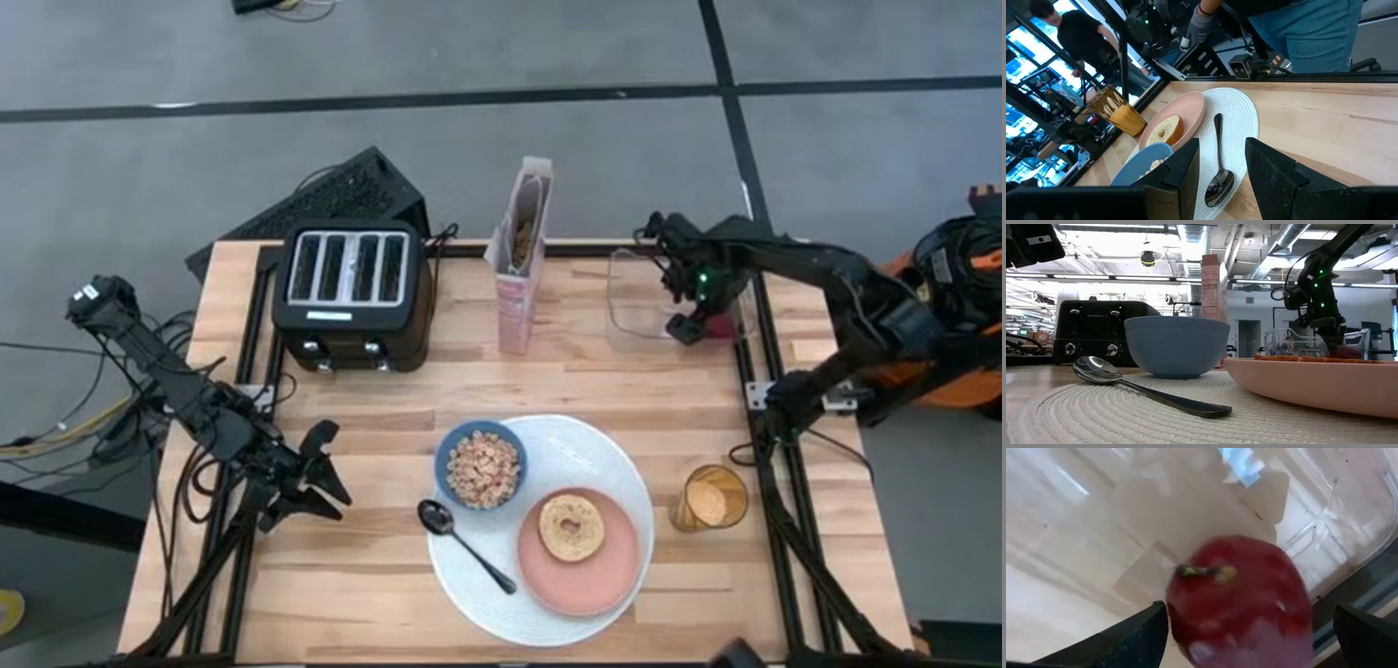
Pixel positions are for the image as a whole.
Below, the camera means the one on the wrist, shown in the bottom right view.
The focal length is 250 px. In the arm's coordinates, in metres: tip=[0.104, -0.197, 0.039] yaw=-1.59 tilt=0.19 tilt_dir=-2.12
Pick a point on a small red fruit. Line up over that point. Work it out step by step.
Small red fruit: pixel (1238, 612)
Spot straight below the gripper: (1256, 613)
Offset right in the image ~ -0.010 m
Offset up in the image ~ 0.007 m
Image right, in the arm's axes = (cos(yaw), sin(yaw)) = (cos(-1.59), sin(-1.59)) = (-0.019, -1.000)
Image up, in the arm's axes = (-sin(yaw), cos(yaw)) = (1.000, -0.019)
Move = offset right * image right + offset up * image up = -0.010 * (-0.019, -1.000) + 0.007 * (1.000, -0.019) = (0.007, 0.010) m
Goal = tip + move = (0.104, -0.197) + (0.007, 0.010) = (0.111, -0.187) m
Distance to move = sqrt(0.007**2 + 0.010**2) = 0.012 m
Already lined up (within 0.02 m)? 0.012 < 0.02, so yes
